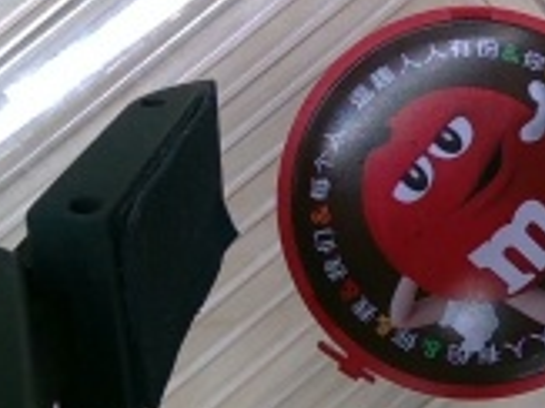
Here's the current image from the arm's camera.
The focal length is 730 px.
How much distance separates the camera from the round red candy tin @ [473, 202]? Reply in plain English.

The distance from the camera to the round red candy tin @ [473, 202] is 11.4 centimeters.

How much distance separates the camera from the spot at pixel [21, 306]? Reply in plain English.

The distance from the camera to the spot at pixel [21, 306] is 7.2 centimeters.

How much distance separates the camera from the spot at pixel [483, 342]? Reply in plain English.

The distance from the camera to the spot at pixel [483, 342] is 11.5 centimeters.

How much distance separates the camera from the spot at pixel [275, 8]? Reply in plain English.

The distance from the camera to the spot at pixel [275, 8] is 20.0 centimeters.

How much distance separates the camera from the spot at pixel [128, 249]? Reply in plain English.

The distance from the camera to the spot at pixel [128, 249] is 7.8 centimeters.

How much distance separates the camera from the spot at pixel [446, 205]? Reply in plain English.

The distance from the camera to the spot at pixel [446, 205] is 11.5 centimeters.

